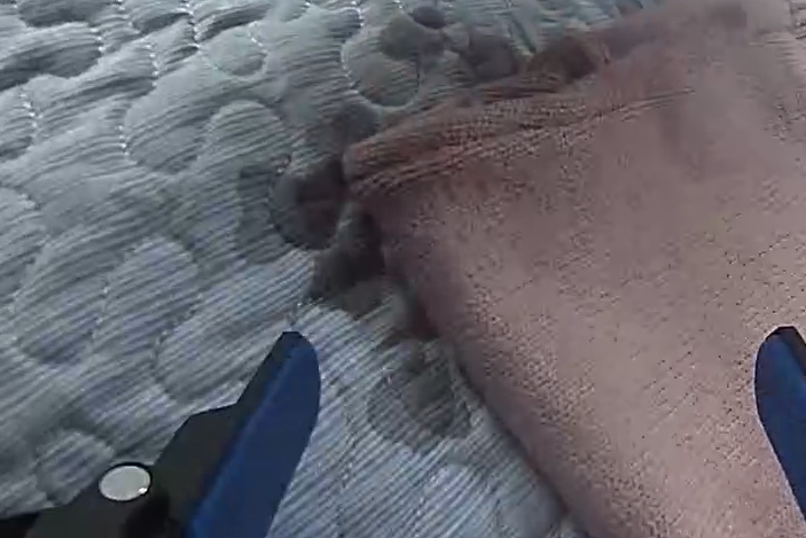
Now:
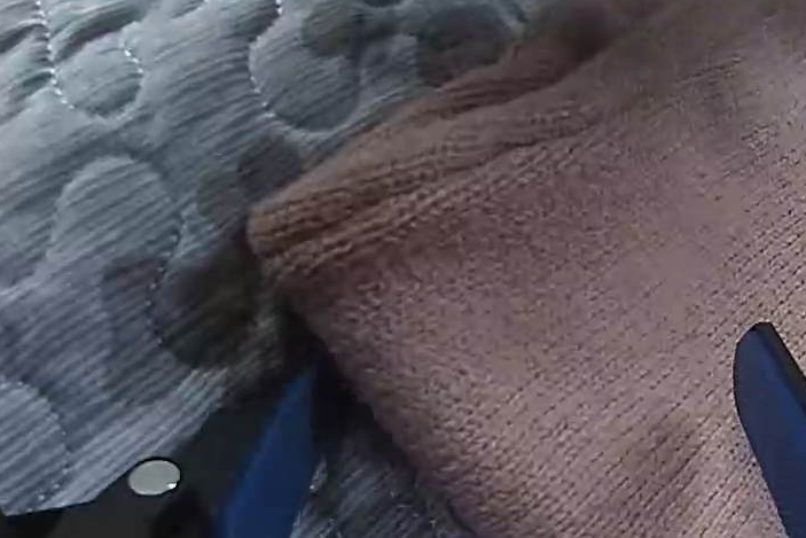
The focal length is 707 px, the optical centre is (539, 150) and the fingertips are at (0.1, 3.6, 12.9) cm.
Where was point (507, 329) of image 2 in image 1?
[515, 246]
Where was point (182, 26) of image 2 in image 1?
[293, 26]
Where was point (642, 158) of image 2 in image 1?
[614, 149]
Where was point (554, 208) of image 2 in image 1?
[551, 172]
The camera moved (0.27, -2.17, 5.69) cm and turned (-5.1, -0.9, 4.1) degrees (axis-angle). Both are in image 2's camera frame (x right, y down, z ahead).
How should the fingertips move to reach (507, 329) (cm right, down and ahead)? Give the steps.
Same point in image 1: (515, 246)
Lens distortion: small
With the camera's turn undone = (515, 246) rotated by (5.1, 0.9, -4.1) degrees = (531, 184)
Shift in y = 184 - 329 = -145 px
Pixels from centre = 184 - 150 = 34 px
Depth = (focal length * move down - pixels from centre * move ahead) / shift = (707 * (-2.17) - 34 * 5.69) / (-145) = (-1534.19 - 193.46) / (-145) = -1727.65 / (-145) = 11.9 cm
Right of the camera = (x - centre x) * depth / focal length = (507 - 539) * 11.9 / 707 = -0.5 cm
Down from the camera = (y - centre y) * depth / focal length = (329 - 150) * 11.9 / 707 = 3.0 cm
From the fingertips = (right, down, depth) - fingertips = (-0.5, 3.0, 11.9) - (0.1, 3.6, 12.9) = (-0.6, -0.6, -1.0) cm
Is that point where the fingertips would close? yes
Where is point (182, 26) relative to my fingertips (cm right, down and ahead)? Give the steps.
Same point in image 1: (293, 26)
Lens distortion: too large to triangulate
Estimated depth: about 12.5 cm
Right of the camera: about -7.0 cm
Down from the camera: about -2.4 cm
From the fingertips = (right, down, depth) - fingertips = (-7.0, -2.4, 12.5) - (0.1, 3.6, 12.9) = (-7.1, -6.0, -0.4) cm
Is that point where the fingertips would close? no
